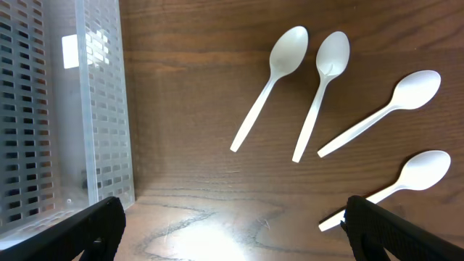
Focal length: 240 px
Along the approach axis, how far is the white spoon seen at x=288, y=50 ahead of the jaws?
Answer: 221 mm
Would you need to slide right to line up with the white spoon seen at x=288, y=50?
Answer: yes
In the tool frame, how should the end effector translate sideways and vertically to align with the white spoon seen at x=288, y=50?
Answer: 69 mm right, 41 mm up
